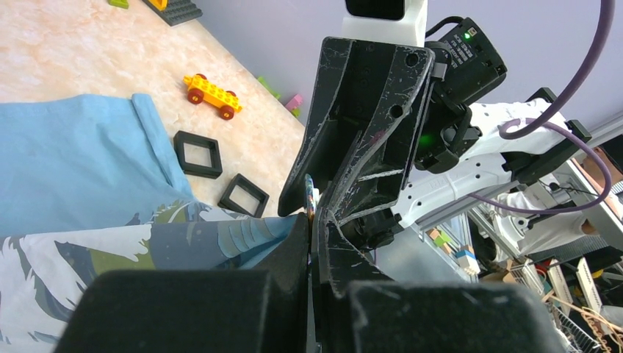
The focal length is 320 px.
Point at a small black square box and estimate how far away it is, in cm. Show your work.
Pixel: (184, 137)
Endpoints: (175, 150), (220, 161)
Size in pixels = √((220 − 175)² + (161 − 150)²) = 46 px
True size ≈ 7.4 cm
Distance = focal length × true size / size in pixels = 320 × 7.4 / 46 = 51.5 cm
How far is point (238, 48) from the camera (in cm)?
81.9
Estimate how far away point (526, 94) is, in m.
0.70
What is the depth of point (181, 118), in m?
0.55
